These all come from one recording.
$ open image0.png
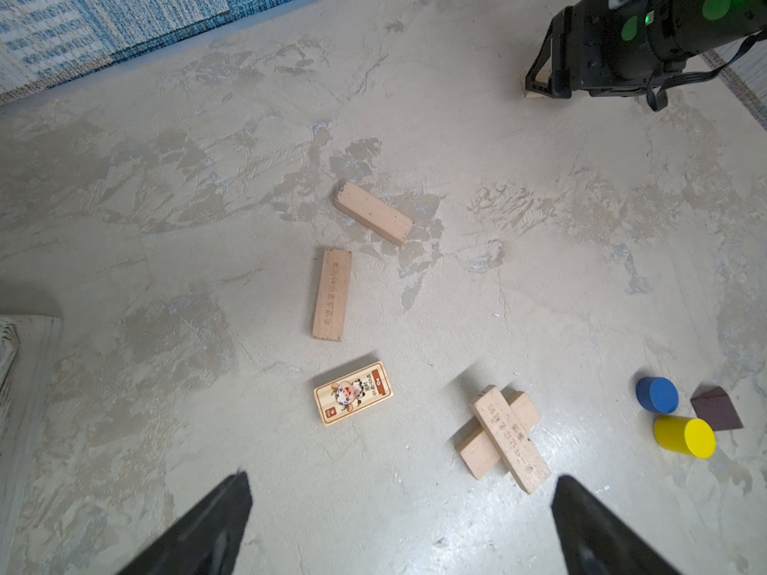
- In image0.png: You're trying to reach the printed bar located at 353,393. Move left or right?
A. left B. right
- A
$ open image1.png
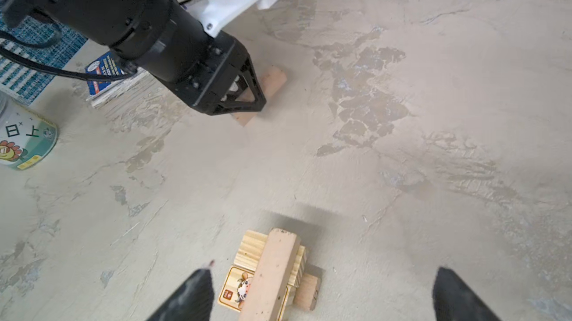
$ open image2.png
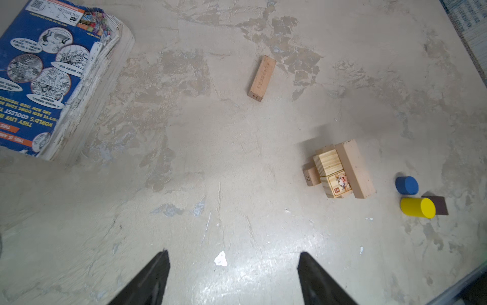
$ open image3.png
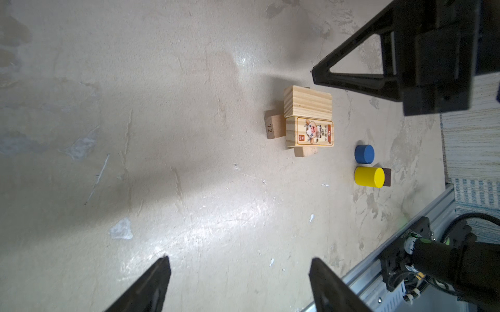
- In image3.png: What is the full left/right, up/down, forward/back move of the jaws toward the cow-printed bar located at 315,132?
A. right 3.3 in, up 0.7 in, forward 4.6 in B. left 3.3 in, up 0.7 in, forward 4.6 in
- A
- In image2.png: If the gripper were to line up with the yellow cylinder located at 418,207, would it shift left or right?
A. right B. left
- A
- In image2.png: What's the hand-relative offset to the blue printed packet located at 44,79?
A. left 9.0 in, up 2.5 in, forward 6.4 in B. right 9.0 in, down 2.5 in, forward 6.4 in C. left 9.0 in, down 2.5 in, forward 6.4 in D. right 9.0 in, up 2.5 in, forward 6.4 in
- A
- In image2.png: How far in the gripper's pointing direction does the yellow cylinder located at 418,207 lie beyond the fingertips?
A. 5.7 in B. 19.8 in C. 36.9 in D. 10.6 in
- A
